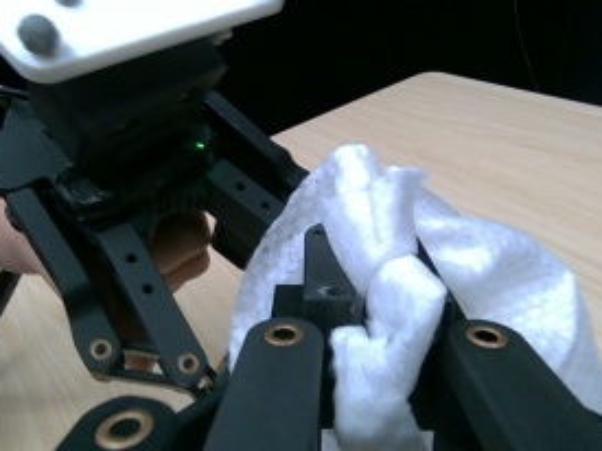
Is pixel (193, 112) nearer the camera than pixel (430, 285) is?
No.

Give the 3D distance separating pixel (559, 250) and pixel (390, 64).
1014 mm.

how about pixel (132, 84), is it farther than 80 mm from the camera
Yes.

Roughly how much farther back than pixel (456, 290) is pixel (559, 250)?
231 mm.

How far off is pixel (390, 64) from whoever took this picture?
1236 mm.

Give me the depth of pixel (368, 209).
89 mm.

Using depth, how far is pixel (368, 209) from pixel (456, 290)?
24 mm.

